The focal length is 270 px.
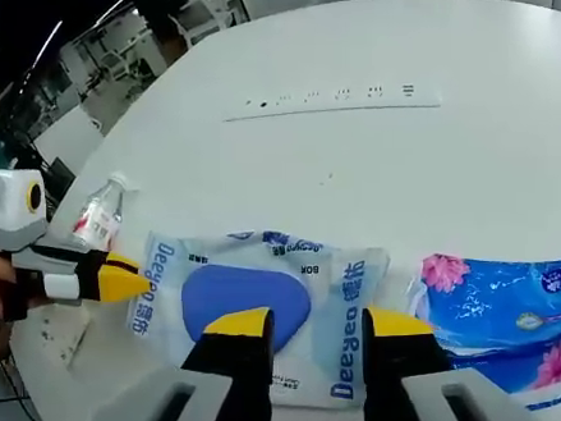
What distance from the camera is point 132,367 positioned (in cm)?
19.9

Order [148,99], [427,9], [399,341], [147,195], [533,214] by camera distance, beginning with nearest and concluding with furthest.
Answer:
1. [399,341]
2. [533,214]
3. [147,195]
4. [427,9]
5. [148,99]

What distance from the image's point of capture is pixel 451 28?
0.343 meters

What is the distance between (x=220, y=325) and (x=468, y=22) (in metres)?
0.632

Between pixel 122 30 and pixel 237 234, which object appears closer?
pixel 237 234

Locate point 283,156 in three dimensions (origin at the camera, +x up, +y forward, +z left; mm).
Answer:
(57, 282, -2)

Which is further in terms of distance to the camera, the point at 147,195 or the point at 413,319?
the point at 147,195

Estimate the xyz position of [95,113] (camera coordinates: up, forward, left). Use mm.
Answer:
(1580, 3687, 3325)

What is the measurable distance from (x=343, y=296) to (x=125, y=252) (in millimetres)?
263

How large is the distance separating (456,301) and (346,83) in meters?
0.297

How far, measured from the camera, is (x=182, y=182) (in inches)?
12.71

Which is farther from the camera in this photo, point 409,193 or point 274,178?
point 274,178

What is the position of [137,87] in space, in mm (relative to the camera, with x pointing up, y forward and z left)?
(1983, 3760, 2496)

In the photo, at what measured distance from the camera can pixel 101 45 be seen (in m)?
3.606

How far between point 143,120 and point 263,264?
49.0 cm

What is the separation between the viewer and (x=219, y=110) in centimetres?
40.0

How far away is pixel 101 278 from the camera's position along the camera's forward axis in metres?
0.176

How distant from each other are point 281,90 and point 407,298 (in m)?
0.329

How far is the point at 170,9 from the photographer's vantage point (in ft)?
6.414

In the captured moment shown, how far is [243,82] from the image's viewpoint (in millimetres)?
436

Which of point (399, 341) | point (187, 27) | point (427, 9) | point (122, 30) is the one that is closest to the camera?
point (399, 341)

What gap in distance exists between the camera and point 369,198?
0.702ft

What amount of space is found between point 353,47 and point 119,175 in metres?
0.424
